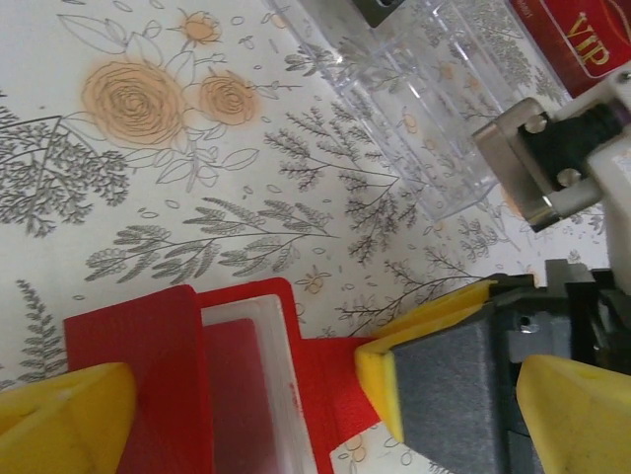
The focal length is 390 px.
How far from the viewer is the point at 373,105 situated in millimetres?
233

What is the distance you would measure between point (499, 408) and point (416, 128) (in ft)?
0.581

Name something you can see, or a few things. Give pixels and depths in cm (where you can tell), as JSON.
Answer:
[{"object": "red credit card", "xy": [582, 38], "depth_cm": 20.4}, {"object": "clear tray", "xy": [434, 109]}]

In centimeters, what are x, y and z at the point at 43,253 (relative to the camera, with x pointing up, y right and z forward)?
(-0.5, -9.6, 13.3)

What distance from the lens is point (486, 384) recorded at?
0.397 ft

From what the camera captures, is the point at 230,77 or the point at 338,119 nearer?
the point at 230,77

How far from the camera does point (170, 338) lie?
10.5 centimetres

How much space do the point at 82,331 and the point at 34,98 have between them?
0.298ft

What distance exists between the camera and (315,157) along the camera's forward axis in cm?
20.2

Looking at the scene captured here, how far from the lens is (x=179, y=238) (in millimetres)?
157

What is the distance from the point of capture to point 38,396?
0.074 meters

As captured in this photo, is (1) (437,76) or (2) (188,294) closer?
(2) (188,294)

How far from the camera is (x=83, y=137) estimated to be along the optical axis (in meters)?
0.149

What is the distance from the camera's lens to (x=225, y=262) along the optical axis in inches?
6.47

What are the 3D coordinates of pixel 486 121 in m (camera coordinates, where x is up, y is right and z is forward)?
(0.087, 0.126, 0.287)

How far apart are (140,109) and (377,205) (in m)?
0.126

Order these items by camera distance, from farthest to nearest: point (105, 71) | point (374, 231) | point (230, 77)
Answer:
point (374, 231), point (230, 77), point (105, 71)

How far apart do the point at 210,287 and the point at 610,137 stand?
0.146 m
